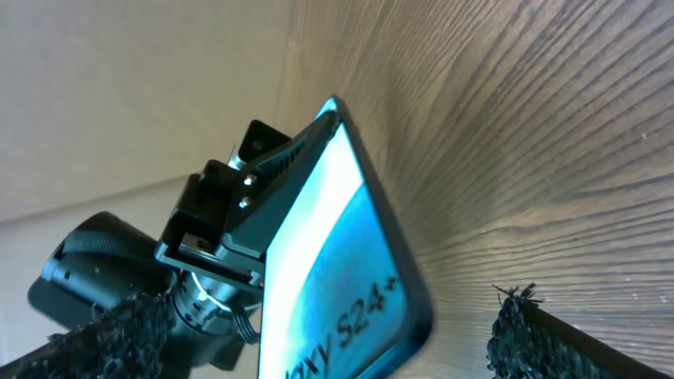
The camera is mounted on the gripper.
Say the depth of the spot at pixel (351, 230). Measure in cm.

The spot at pixel (351, 230) sits 9.8 centimeters from the camera.

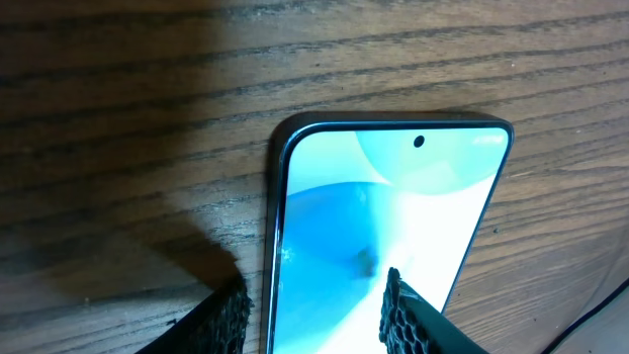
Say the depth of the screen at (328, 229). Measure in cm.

The screen at (328, 229) sits 8.8 centimeters from the camera.

